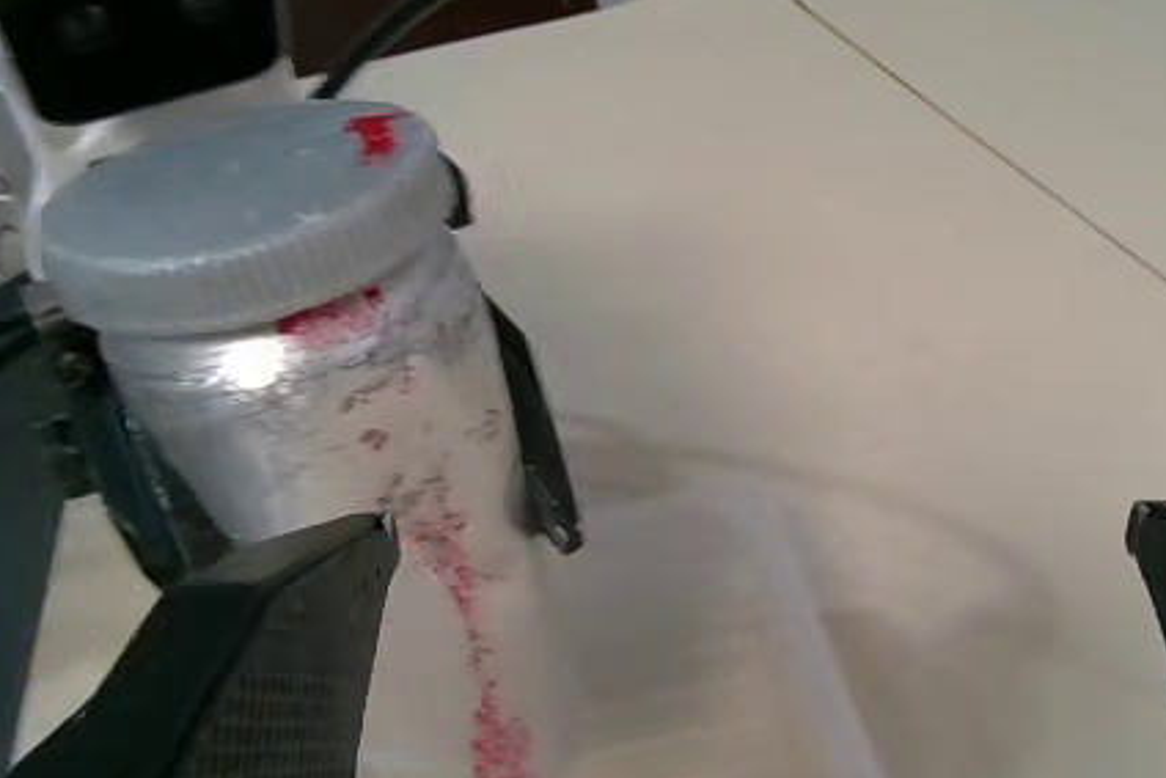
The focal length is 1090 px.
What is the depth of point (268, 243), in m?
0.129
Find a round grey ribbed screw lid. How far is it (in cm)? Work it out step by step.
Pixel: (240, 221)
Edge pixels: (56, 288), (436, 151)
Size in the image = √((436 - 56)² + (288 - 151)²) = 404 px
Actual size ≈ 5.0 cm
Distance = focal length · actual size / size in the image = 1090 · 5.0 / 404 = 13.5 cm
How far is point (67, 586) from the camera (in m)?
0.350
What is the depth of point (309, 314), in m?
0.136
